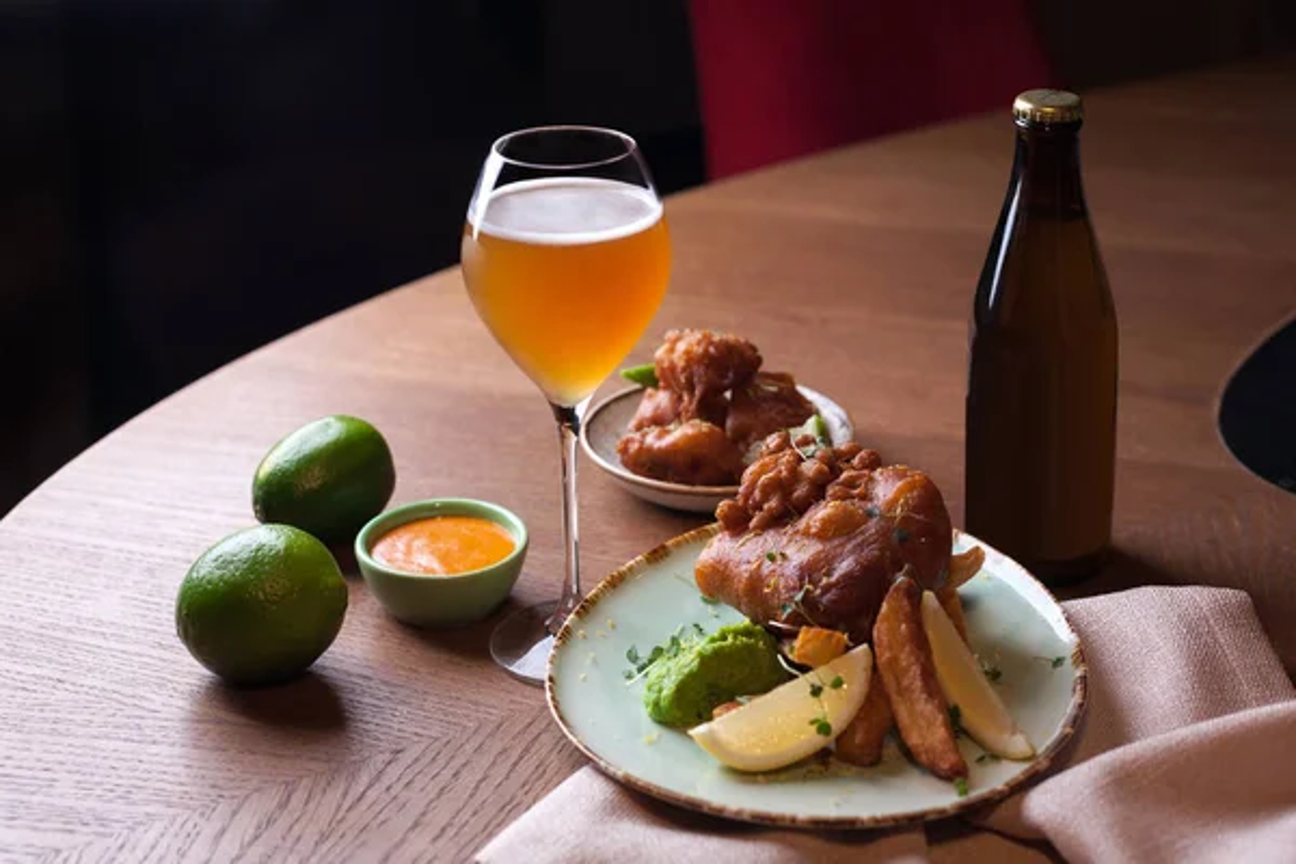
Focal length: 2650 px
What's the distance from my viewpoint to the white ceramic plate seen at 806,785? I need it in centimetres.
99.6

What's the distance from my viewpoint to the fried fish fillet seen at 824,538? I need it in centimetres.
105.6

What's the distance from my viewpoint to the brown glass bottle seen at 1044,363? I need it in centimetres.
115.6

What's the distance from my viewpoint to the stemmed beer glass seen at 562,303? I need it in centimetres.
110.6

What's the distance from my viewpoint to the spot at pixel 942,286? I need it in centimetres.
149.5

